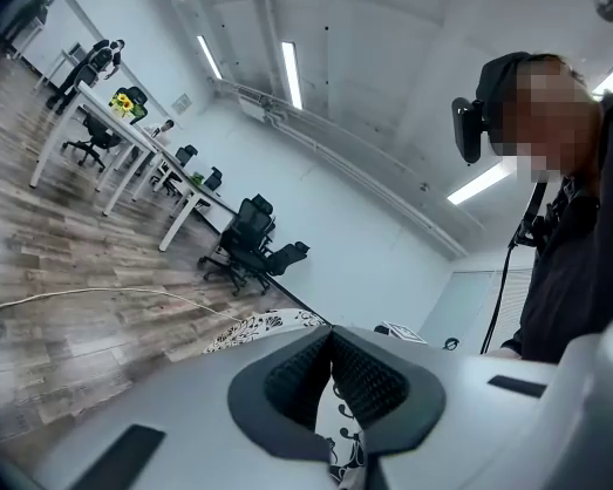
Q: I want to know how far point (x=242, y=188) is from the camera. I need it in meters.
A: 3.89 metres
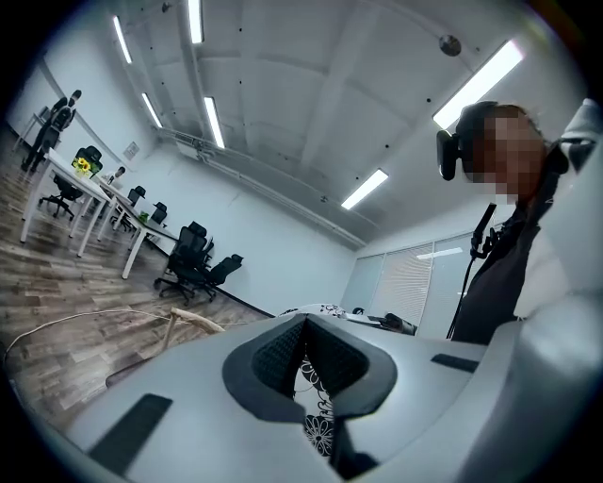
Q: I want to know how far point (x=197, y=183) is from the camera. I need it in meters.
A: 3.44 metres
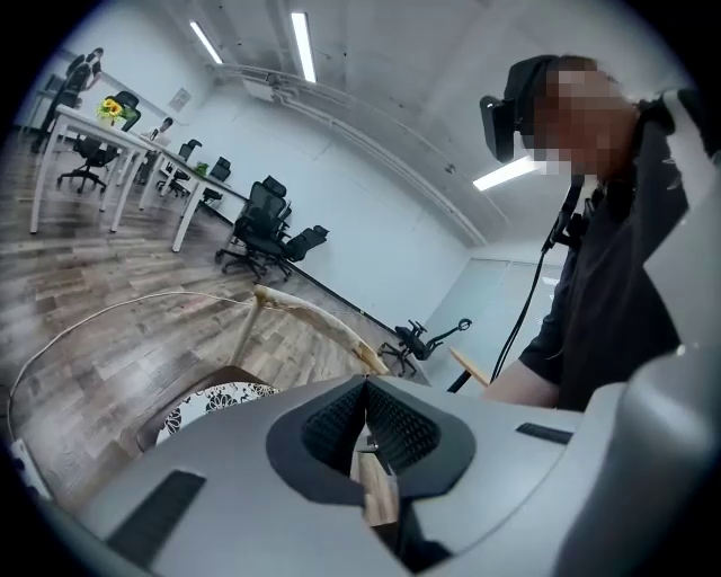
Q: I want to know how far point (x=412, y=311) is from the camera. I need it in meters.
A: 3.61 metres
